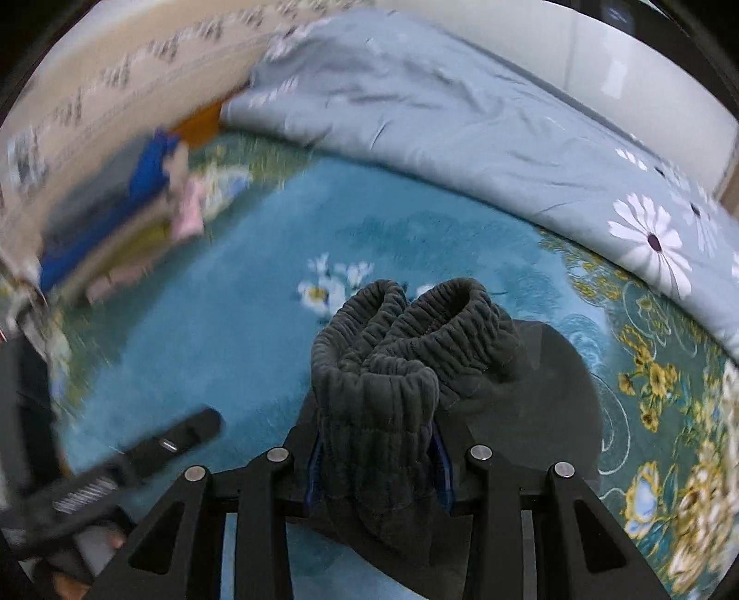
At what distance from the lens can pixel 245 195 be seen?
45.2 centimetres

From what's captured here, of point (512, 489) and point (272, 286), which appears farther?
point (272, 286)

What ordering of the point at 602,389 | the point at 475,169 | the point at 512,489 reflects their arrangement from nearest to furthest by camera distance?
the point at 512,489, the point at 602,389, the point at 475,169

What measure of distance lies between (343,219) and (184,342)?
0.922 ft

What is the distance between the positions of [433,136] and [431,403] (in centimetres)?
48.4

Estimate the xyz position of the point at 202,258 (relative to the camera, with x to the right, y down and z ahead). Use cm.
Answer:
(-27.1, -10.1, 38.2)

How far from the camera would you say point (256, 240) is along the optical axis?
0.387 meters

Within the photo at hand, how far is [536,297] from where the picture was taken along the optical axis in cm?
30.2

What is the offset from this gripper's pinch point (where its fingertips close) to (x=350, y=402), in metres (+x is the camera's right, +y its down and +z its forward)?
(-0.008, -0.013, -0.047)

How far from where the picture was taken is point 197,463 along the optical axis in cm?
23.8

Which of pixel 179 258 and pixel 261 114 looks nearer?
pixel 179 258

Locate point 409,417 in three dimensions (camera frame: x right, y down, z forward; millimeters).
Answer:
(11, 29, 82)

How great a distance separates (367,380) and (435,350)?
3.8 cm

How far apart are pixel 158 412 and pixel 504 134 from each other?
2.338 feet

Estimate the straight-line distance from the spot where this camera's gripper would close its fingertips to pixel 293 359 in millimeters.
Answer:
187

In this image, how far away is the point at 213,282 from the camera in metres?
0.357

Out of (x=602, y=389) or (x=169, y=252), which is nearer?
(x=602, y=389)

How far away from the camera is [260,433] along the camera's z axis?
0.256 metres

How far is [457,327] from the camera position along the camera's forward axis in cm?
11.2

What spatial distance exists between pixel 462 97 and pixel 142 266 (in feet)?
2.386

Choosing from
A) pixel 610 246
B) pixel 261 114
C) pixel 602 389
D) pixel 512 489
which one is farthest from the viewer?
pixel 261 114

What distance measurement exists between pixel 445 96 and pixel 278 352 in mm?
625

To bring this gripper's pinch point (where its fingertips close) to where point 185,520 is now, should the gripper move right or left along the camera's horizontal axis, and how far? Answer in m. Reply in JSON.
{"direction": "left", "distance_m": 0.046}

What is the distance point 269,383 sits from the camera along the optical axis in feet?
0.925

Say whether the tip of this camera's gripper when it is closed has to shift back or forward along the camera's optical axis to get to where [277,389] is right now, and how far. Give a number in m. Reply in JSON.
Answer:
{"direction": "forward", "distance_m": 0.150}

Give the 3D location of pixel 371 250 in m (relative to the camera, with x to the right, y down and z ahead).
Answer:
(-0.003, -0.092, 0.357)

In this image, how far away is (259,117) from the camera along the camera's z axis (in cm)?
53.5
